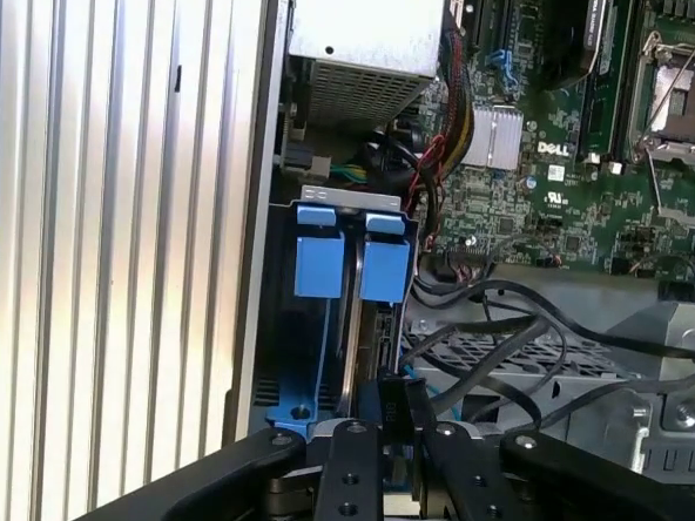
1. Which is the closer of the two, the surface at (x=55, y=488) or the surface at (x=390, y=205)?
The surface at (x=390, y=205), by the look of it.
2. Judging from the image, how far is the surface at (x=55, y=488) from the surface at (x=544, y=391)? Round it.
I get 0.35 m.
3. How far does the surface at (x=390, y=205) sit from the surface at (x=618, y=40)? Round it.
About 0.25 m, straight-line.
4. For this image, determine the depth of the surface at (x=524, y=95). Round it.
Close to 0.35 m.
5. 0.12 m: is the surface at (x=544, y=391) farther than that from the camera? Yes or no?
yes
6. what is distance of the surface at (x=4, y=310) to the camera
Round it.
Around 0.32 m.
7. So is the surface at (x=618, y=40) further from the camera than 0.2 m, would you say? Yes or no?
yes
